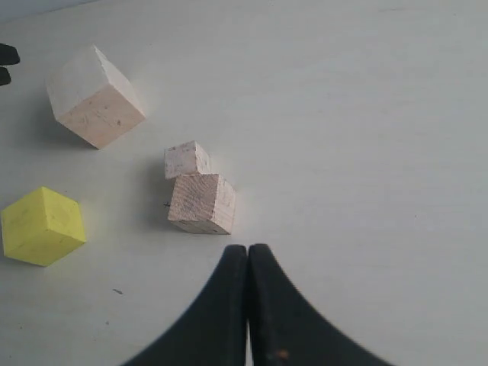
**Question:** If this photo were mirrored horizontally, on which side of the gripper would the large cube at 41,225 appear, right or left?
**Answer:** Right

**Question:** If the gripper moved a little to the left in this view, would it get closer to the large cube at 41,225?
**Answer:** Yes

